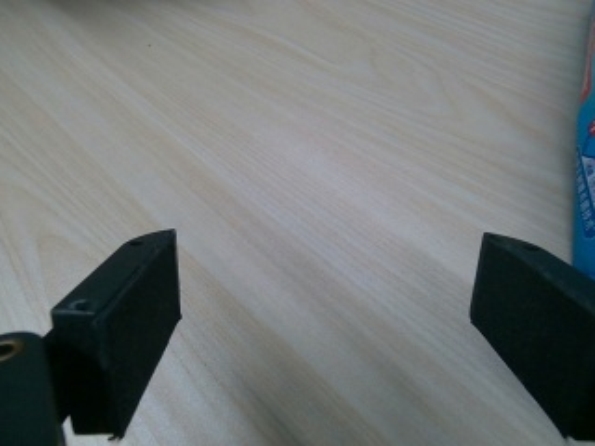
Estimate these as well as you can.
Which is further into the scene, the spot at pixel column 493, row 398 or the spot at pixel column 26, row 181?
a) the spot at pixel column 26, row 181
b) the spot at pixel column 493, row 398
a)

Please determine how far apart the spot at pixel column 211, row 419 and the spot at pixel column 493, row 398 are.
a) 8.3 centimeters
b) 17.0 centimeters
a)

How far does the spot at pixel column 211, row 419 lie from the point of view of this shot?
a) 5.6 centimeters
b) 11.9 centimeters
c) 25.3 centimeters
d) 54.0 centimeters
b)

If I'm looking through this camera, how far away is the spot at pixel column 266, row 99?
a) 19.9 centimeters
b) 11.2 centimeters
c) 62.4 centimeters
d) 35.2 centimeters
a)

